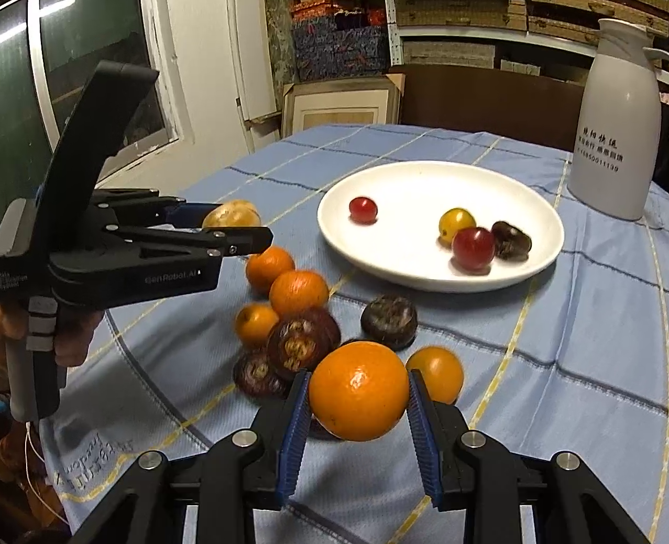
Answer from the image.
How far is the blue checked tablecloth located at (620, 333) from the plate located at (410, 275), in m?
0.193 m
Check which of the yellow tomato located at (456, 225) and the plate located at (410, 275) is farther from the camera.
the yellow tomato
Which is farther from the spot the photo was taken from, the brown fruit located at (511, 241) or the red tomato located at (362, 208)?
the red tomato
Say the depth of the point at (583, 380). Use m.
0.167 m
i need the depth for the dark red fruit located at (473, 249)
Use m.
0.249 m
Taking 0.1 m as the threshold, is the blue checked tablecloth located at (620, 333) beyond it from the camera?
yes
